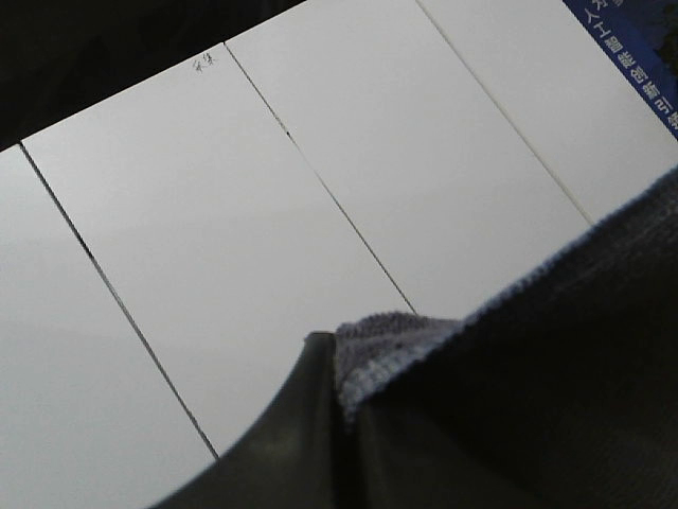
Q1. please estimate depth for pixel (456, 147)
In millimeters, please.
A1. Maybe 1070mm.

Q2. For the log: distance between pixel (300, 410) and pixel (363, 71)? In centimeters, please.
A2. Straight line: 105.6cm.

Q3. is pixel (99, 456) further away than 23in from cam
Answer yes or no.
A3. yes

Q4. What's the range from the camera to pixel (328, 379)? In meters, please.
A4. Its depth is about 0.095m.

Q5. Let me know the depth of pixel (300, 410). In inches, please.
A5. Estimated at 3.3in.

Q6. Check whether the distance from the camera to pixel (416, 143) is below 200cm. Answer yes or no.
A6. yes

